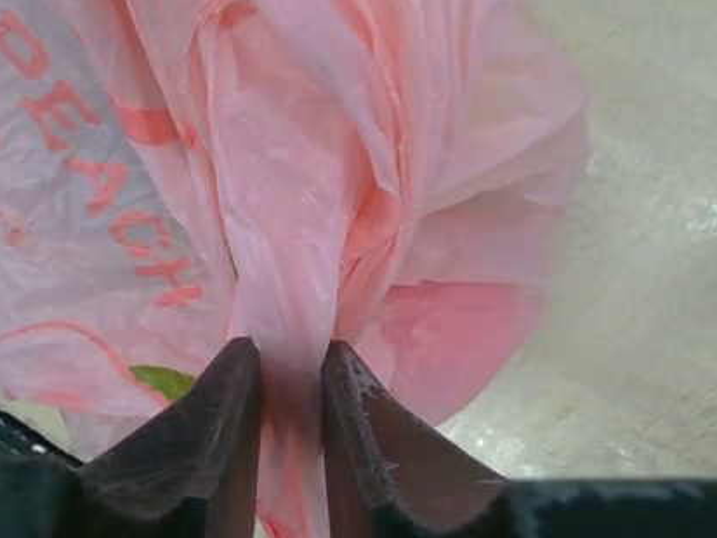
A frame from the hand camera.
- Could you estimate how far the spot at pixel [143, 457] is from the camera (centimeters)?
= 8.5
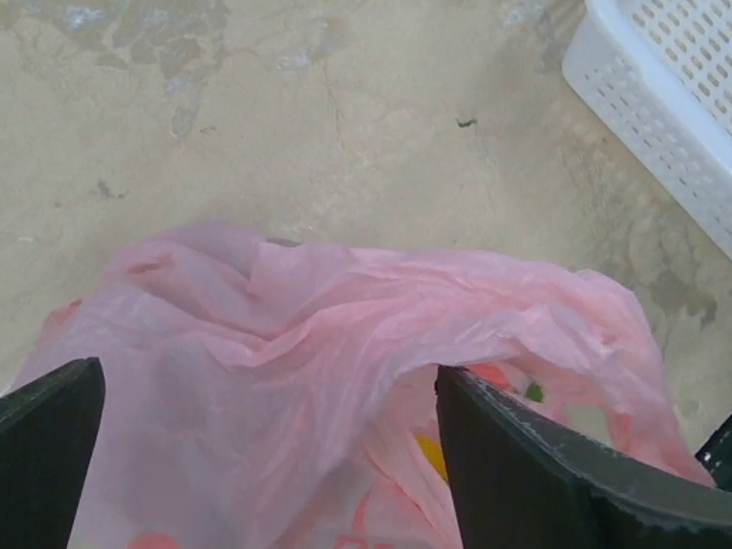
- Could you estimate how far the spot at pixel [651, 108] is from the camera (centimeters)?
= 34.7
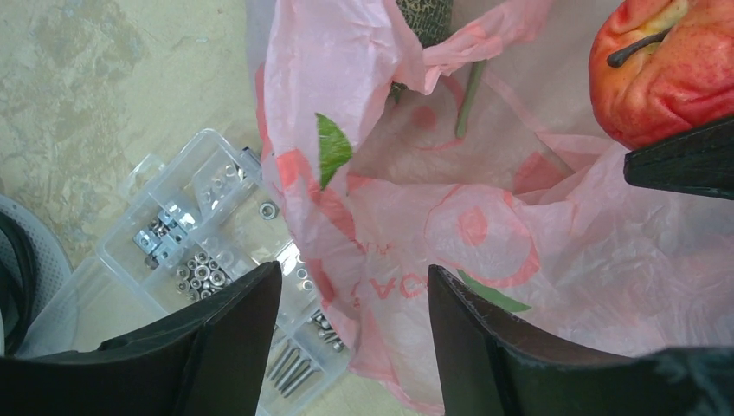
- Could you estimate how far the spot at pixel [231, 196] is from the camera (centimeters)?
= 29.6
